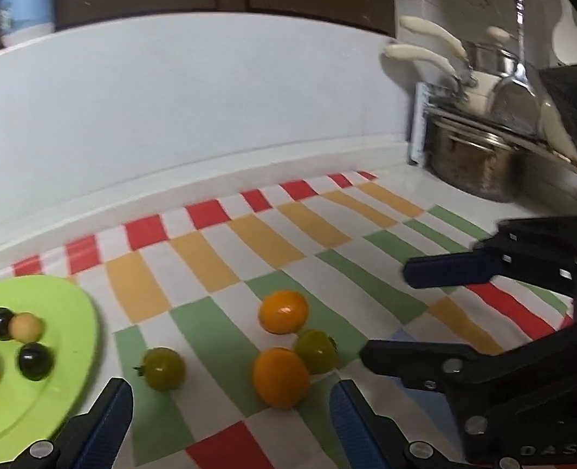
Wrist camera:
What's the camera depth reading for the spot at [194, 20]? Give it in m. Answer in a sentence.
Answer:
It's about 0.309 m away.
What's the camera depth reading for the spot at [44, 67]? Give it in m. Answer in a sentence.
Answer:
It's about 0.232 m away.
What's the camera depth reading for the spot at [19, 462]? Give it in m. Answer in a sentence.
Answer:
It's about 0.045 m away.
What's the camera depth reading for the spot at [118, 70]? Give it in m. Answer in a sentence.
Answer:
It's about 0.284 m away.
What's the camera depth reading for the spot at [207, 371]? Give it in m. Answer in a sentence.
Answer:
It's about 0.196 m away.
